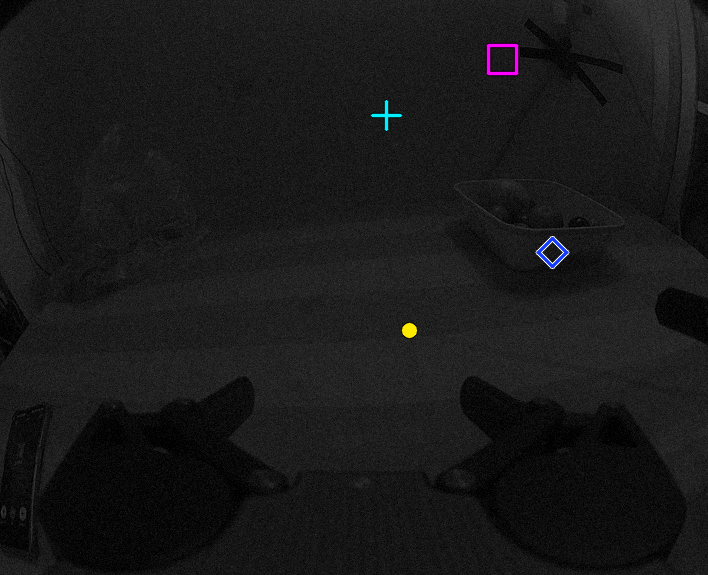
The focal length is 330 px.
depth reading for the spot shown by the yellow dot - 0.260 meters
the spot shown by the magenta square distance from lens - 0.364 meters
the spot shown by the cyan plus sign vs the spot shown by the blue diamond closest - the spot shown by the blue diamond
